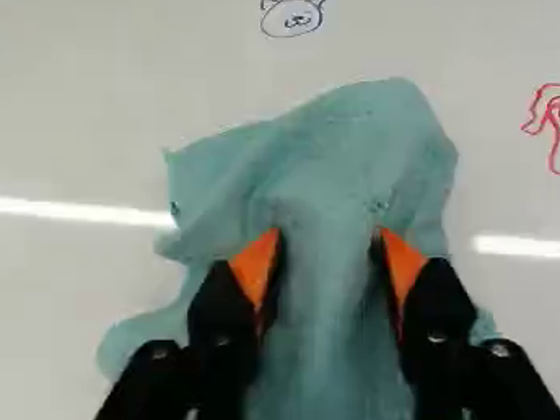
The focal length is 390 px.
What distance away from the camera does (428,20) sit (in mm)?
320

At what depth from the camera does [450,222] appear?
224mm

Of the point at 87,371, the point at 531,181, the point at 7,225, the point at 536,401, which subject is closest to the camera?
the point at 536,401

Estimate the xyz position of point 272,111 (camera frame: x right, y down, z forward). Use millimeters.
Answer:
(-5, -73, 287)

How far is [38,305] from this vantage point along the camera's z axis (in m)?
0.23

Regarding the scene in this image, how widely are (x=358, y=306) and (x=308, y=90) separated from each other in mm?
196

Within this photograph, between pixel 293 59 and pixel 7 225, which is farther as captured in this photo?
pixel 293 59

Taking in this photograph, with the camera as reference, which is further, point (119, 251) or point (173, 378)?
point (119, 251)

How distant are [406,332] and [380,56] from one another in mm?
253

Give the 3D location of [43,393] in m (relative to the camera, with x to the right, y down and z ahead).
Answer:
(-0.112, 0.087, 0.207)

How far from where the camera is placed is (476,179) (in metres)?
0.24

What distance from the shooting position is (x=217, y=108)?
0.966ft

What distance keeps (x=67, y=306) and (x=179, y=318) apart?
77 mm

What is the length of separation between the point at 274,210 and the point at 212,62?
0.20m

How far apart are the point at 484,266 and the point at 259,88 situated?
202 mm

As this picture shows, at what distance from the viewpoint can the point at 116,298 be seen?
22.6cm

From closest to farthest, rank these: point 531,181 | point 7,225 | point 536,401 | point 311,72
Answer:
point 536,401
point 531,181
point 7,225
point 311,72

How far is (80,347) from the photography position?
21.5 centimetres

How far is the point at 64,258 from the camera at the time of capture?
0.801 ft

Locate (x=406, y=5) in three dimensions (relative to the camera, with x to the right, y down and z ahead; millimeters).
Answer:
(116, -188, 334)

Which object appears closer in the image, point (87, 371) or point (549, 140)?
point (87, 371)

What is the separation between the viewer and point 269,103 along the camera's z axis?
0.29m

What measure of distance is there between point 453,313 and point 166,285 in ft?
0.51
